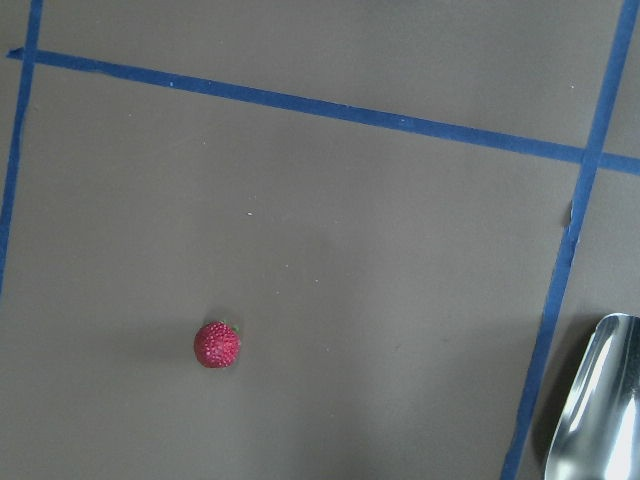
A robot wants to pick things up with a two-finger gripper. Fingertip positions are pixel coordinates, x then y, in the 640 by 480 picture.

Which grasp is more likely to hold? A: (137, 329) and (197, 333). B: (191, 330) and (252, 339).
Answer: B

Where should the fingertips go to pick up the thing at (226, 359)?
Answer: [[196, 312], [245, 370]]

